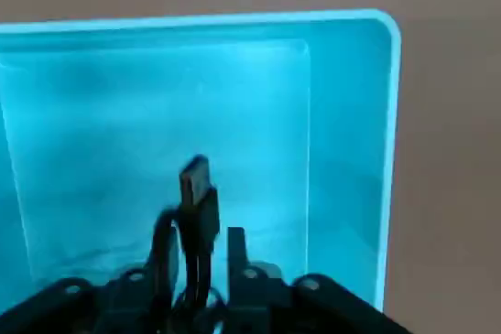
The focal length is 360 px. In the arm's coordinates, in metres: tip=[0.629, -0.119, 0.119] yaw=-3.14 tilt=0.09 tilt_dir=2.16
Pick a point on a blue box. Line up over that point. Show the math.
Blue box: pixel (159, 108)
Spot straight below the gripper: (204, 242)
Gap right in the image: about -0.031 m
Gap up in the image: about 0.043 m
Image right, in the arm's axes = (cos(yaw), sin(yaw)) = (cos(-3.14), sin(-3.14)) = (-1.000, -0.002)
Image up, in the arm's axes = (-sin(yaw), cos(yaw)) = (0.002, -1.000)
Move = gap right * image right + gap up * image up = -0.031 * (-1.000, -0.002) + 0.043 * (0.002, -1.000) = (0.031, -0.043) m
New position = tip + move = (0.629, -0.119) + (0.031, -0.043) = (0.660, -0.162) m
Length of the move = sqrt(0.031^2 + (-0.043)^2) = 0.053 m
Lined up before moving (within 0.02 m)? 0.053 >= 0.02, so no
